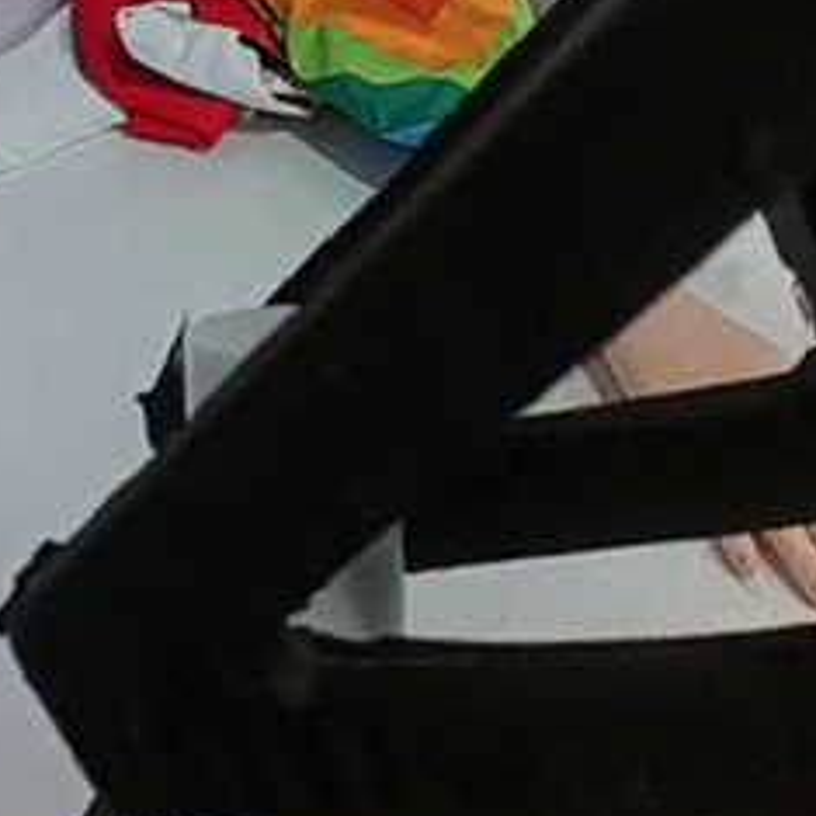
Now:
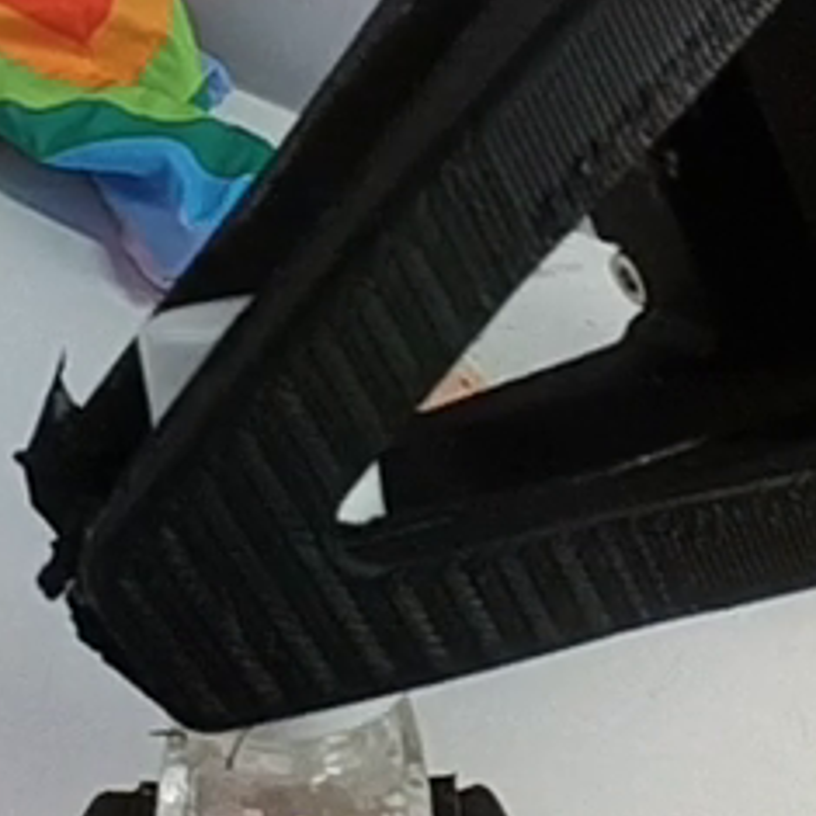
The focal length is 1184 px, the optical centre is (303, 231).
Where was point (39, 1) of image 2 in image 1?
out of view
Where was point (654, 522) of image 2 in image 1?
on the gripper
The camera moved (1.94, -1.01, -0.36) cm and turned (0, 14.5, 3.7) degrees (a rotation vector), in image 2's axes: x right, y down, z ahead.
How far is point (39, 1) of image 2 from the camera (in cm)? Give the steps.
Match in image 1: out of view, so can't triangulate
Depth ~ 63.1 cm
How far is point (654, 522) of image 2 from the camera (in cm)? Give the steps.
Match in image 1: it moves with the camera, so can't triangulate
Depth ~ 7.4 cm
